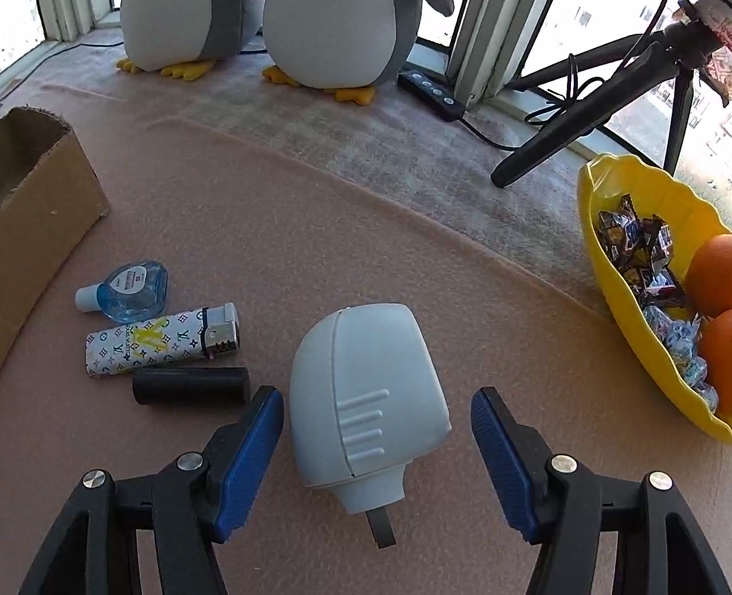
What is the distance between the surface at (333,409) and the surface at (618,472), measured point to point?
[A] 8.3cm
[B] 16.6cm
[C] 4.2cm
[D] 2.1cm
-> B
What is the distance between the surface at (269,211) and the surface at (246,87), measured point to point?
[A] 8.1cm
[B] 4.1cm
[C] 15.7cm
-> C
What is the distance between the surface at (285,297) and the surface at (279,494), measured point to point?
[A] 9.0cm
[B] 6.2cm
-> A
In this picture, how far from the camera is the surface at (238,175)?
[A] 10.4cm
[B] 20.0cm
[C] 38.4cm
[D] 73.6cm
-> B
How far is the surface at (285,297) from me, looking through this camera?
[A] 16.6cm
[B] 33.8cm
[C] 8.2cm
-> A
